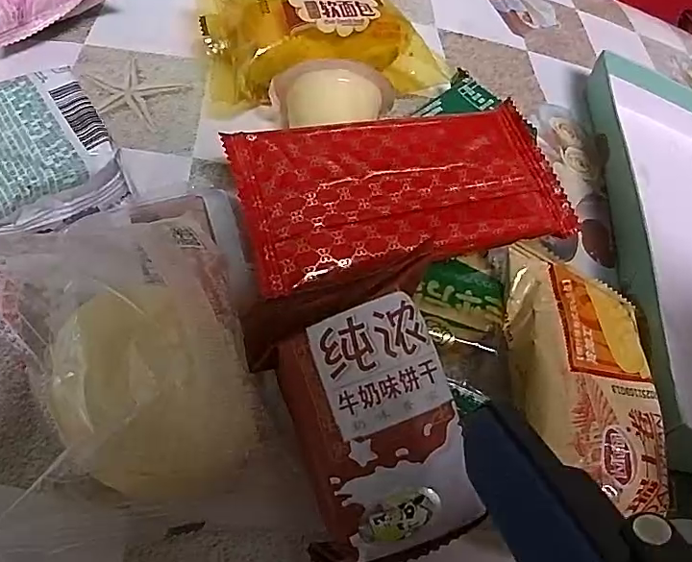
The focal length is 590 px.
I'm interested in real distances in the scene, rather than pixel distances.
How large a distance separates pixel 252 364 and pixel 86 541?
67 mm

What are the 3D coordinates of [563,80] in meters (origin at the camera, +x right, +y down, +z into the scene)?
(0.137, -0.116, 0.328)

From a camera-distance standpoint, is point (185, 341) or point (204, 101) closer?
point (185, 341)

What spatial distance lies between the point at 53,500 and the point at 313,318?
0.286 ft

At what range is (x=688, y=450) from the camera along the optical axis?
182 mm

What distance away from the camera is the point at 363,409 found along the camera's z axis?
0.477ft

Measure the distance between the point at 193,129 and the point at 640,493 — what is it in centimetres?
20.6

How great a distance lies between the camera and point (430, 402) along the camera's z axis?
14.9 centimetres

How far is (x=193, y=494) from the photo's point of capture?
0.154 m

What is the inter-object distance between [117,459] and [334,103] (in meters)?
0.144

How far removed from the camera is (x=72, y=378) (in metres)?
0.125

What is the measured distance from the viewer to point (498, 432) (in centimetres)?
10.4

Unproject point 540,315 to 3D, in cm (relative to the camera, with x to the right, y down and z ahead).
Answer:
(6.2, 1.1, 18.1)

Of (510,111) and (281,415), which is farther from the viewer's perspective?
(510,111)

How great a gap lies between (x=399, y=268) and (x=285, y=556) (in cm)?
8.5

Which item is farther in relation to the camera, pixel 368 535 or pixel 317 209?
pixel 317 209

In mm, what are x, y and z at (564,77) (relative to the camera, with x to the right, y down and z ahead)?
(139, -119, 331)

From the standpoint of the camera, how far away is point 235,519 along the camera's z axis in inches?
6.04

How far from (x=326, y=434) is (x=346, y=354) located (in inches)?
0.81

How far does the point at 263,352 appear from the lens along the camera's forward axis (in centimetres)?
15.0

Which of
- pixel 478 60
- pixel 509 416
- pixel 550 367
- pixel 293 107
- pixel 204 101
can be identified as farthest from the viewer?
pixel 478 60

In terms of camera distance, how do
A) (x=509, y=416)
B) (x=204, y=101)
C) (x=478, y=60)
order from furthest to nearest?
(x=478, y=60)
(x=204, y=101)
(x=509, y=416)

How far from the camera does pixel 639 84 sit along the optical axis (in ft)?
1.039
